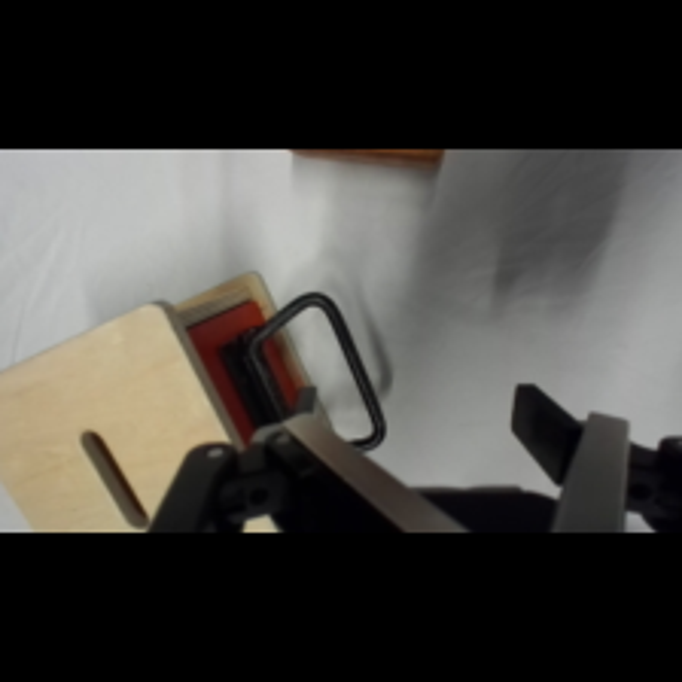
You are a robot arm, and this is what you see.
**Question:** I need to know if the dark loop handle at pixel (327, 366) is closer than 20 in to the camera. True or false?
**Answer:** True.

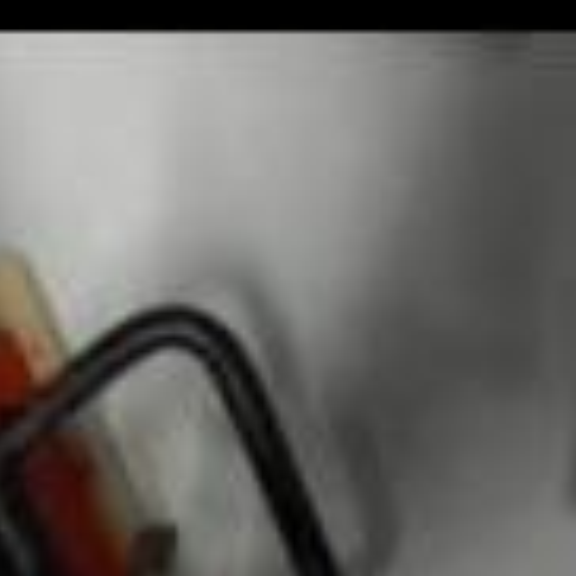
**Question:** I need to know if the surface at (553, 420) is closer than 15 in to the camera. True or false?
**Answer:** True.

